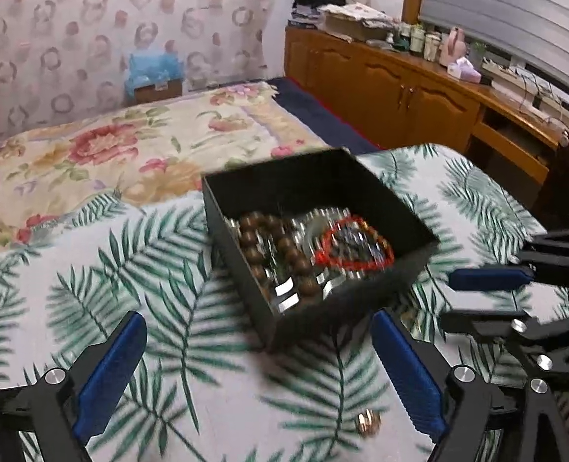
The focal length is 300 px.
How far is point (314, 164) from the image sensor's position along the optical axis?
25.6cm

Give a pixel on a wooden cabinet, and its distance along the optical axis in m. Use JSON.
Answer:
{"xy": [398, 88], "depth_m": 1.320}

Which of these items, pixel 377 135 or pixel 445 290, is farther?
pixel 377 135

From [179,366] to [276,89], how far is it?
53.34 inches

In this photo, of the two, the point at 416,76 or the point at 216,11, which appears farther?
the point at 216,11

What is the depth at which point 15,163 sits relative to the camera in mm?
742

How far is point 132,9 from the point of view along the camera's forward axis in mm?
1280

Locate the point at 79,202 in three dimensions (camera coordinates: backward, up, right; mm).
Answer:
(-668, 78, -543)

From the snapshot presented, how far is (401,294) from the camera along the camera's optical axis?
222 mm

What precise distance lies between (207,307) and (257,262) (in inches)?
1.90

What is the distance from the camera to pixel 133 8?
128.0 cm

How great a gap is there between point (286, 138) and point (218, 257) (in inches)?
31.68

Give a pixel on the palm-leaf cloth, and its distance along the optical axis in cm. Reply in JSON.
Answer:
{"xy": [172, 298], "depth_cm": 20.3}

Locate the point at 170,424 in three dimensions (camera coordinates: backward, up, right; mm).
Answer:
(-140, -113, -64)

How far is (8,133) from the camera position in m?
1.240

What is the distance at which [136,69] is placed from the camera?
1522mm

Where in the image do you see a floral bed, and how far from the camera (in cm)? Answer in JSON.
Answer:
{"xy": [143, 146], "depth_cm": 89.1}

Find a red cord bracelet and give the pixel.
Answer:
(352, 242)

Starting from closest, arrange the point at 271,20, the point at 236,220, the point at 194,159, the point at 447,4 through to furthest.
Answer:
the point at 236,220, the point at 194,159, the point at 447,4, the point at 271,20

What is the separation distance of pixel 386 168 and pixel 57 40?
76.08 inches

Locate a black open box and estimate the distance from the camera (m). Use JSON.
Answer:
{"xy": [260, 186], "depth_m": 0.244}

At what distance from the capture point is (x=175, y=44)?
1577 mm
